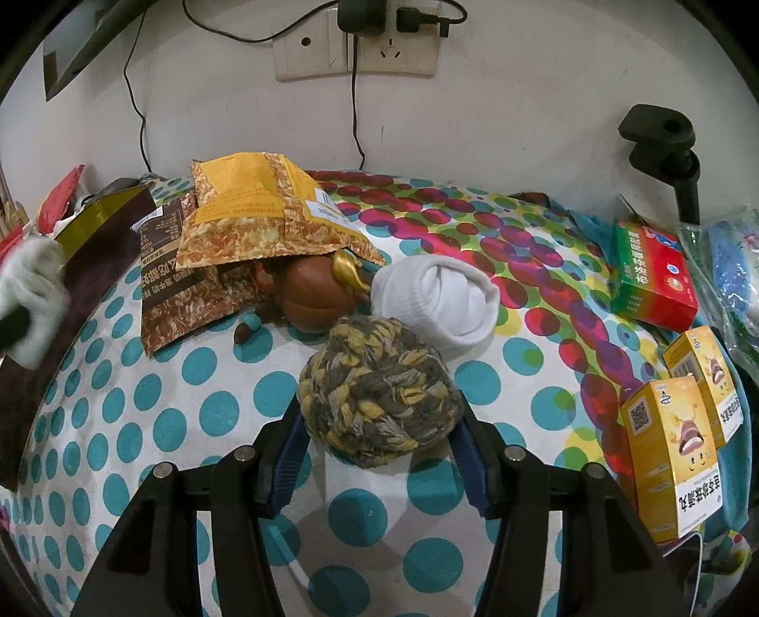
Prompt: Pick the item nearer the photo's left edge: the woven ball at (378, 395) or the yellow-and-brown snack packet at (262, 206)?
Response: The yellow-and-brown snack packet

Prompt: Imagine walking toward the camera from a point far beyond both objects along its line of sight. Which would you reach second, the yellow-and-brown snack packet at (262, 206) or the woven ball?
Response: The woven ball

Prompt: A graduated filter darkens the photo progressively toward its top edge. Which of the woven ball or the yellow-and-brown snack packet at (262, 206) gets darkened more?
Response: The yellow-and-brown snack packet

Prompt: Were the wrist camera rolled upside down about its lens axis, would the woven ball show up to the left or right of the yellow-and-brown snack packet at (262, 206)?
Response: Left

